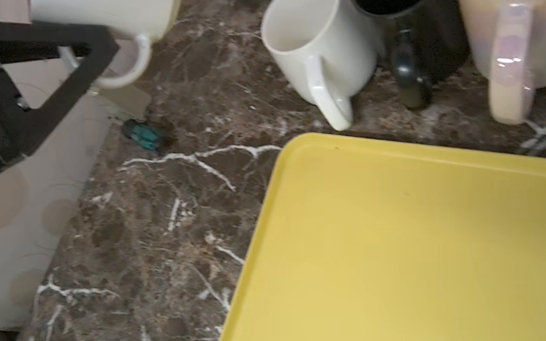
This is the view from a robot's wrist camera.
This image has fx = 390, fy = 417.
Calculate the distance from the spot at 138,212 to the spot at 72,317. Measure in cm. Approximately 15.6 cm.
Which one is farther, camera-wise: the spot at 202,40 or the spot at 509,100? The farther one is the spot at 202,40.
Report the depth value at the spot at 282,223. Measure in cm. That's 38.2 cm.
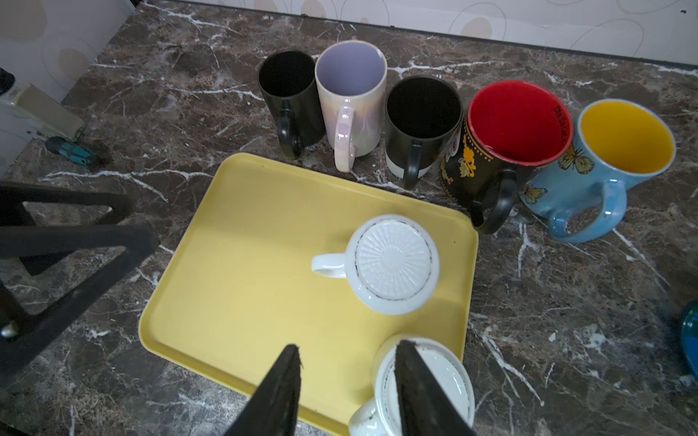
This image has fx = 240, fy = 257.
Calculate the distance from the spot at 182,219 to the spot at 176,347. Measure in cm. Approximately 16.3 cm.
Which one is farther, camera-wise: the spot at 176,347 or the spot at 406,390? The farther one is the spot at 176,347.
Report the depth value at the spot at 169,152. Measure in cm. That's 40.3 cm.
